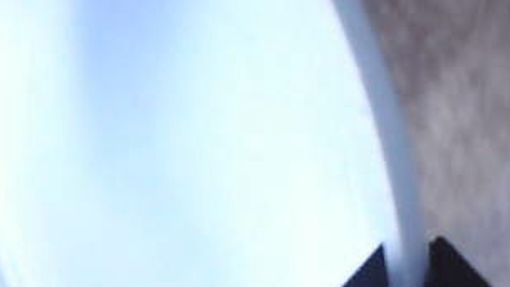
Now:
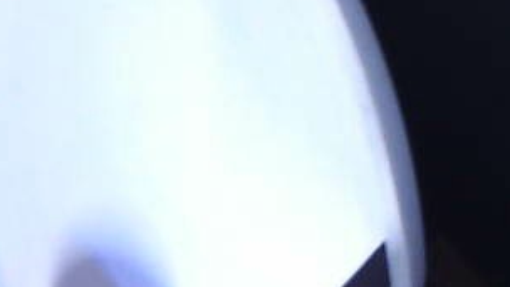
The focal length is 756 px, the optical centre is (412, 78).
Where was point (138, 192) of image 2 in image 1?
out of view
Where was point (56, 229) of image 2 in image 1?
out of view
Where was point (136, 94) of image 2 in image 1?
out of view
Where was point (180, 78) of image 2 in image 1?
out of view
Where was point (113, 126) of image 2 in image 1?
out of view
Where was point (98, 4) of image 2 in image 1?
out of view
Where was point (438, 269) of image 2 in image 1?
on the gripper
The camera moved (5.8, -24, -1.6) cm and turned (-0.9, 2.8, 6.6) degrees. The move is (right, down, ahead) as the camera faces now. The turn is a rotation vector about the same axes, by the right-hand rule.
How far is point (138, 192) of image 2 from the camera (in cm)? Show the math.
Match in image 1: out of view, so can't triangulate
Depth by eye: about 17.3 cm
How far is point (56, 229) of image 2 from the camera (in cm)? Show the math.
Match in image 1: out of view, so can't triangulate
Depth by eye: about 19.6 cm
